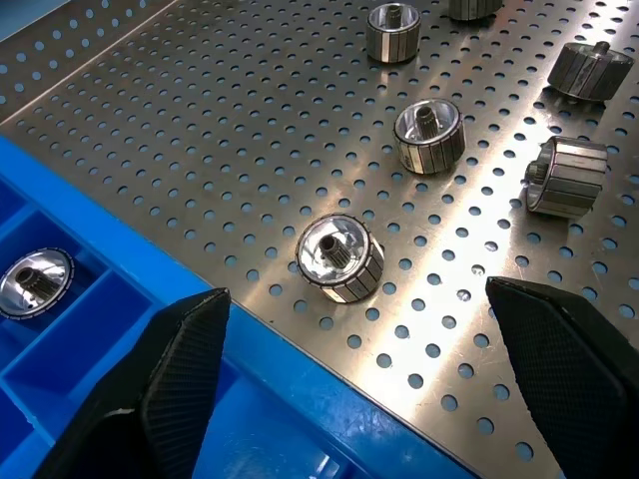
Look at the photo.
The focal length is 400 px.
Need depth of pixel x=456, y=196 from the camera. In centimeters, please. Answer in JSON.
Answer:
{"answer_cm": 21.9}
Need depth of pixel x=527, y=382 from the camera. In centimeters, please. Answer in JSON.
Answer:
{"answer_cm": 8.6}
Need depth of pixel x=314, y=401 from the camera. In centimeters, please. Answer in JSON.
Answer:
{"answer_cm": 11.0}
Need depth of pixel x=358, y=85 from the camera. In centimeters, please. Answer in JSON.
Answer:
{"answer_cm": 27.8}
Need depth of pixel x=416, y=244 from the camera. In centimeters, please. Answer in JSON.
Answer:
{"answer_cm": 20.6}
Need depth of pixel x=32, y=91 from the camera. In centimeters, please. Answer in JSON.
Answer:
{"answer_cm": 32.4}
